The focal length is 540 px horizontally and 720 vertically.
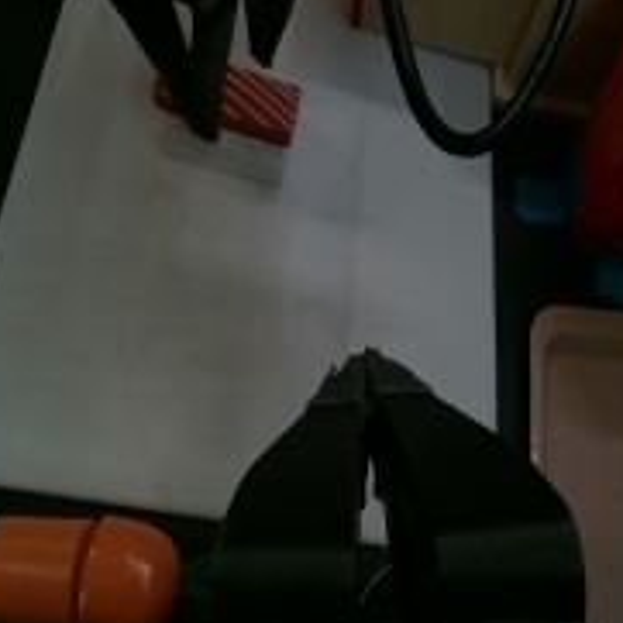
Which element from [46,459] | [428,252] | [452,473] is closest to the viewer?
[452,473]

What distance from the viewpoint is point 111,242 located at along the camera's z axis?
0.296 metres

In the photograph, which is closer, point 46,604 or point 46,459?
point 46,604

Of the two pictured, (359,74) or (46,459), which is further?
(359,74)

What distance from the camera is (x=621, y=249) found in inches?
11.99

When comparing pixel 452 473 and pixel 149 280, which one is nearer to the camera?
pixel 452 473

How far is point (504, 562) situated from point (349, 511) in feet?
0.072

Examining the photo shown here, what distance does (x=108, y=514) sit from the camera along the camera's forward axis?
0.254 metres

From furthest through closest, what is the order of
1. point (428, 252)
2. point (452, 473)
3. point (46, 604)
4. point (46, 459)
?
point (428, 252) → point (46, 459) → point (46, 604) → point (452, 473)

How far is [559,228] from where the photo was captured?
0.328 meters

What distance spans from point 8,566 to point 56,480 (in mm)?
41

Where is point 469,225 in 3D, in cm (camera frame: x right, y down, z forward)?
(9.5, -3.9, 32.0)

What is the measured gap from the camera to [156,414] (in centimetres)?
27.0

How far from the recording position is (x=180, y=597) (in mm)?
232

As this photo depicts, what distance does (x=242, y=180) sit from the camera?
0.315 metres

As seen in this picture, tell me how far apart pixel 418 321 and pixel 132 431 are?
15.5 cm

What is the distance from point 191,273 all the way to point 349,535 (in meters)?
0.235

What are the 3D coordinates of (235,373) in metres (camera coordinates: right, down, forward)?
(-0.039, 0.024, 0.280)

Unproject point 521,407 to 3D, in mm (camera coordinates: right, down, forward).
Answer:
(114, 39, 288)

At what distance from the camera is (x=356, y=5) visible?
0.341m

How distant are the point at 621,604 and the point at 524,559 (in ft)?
0.793

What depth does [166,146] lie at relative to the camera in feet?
1.043

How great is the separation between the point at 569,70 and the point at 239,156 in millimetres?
207
